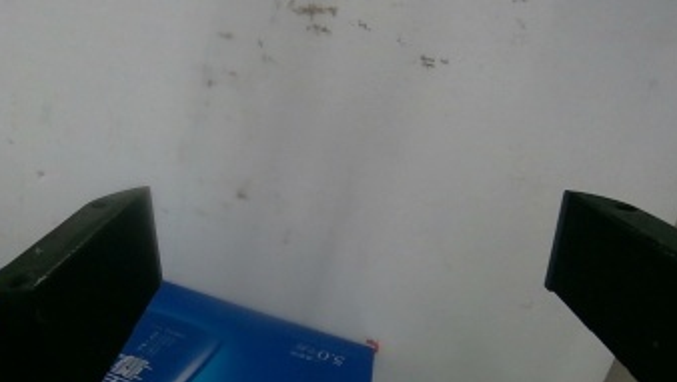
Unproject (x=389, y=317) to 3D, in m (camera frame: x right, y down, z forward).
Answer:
(0.034, 0.084, 0.292)

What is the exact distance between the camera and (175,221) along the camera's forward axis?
0.298m

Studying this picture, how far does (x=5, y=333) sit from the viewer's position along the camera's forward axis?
6.1 cm

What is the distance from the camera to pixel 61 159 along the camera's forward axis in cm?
30.0

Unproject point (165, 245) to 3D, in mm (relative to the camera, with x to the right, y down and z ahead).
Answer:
(-124, 39, 302)

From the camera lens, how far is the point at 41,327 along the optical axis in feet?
0.202

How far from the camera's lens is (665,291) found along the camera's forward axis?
0.070 metres

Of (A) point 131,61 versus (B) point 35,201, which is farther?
(B) point 35,201

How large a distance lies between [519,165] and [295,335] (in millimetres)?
177

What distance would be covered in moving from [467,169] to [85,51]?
0.263m

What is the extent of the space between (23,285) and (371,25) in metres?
0.238

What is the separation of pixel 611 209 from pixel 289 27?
0.741 ft

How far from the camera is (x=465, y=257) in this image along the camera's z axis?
0.280 metres

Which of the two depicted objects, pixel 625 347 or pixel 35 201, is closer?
pixel 625 347

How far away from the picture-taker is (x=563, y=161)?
0.264 metres

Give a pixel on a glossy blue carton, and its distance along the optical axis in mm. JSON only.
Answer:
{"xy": [215, 373], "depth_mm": 233}

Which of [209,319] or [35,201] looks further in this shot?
[35,201]

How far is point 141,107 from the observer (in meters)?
0.286
